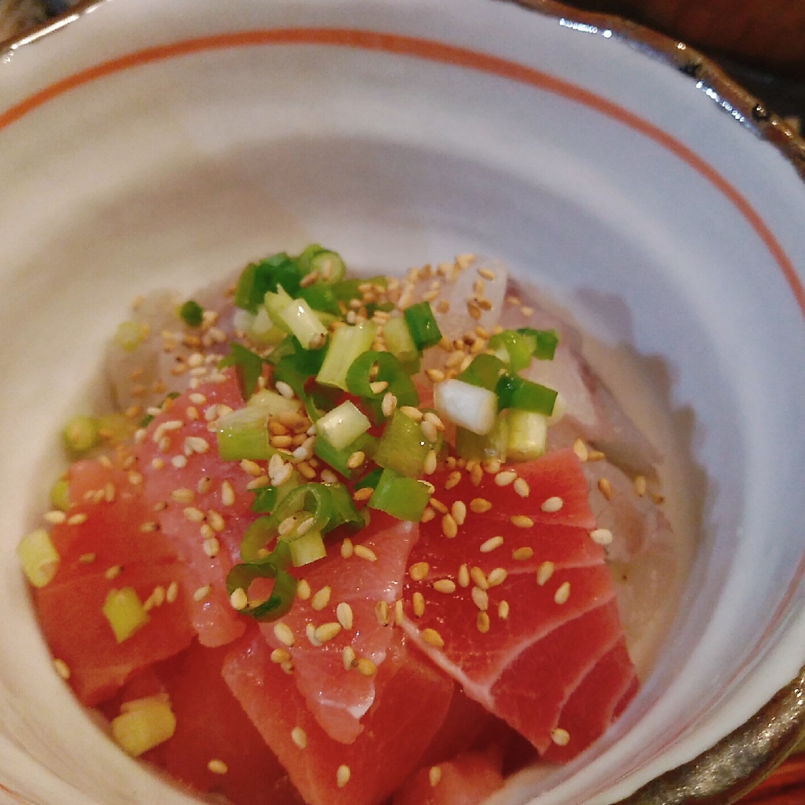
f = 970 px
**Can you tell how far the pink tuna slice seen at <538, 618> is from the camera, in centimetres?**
around 12.3 centimetres

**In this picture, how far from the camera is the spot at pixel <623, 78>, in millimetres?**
around 139 millimetres

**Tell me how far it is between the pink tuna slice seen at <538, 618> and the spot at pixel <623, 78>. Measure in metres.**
around 0.077 metres

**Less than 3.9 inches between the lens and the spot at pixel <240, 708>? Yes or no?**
no

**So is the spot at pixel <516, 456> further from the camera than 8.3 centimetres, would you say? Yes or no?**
yes

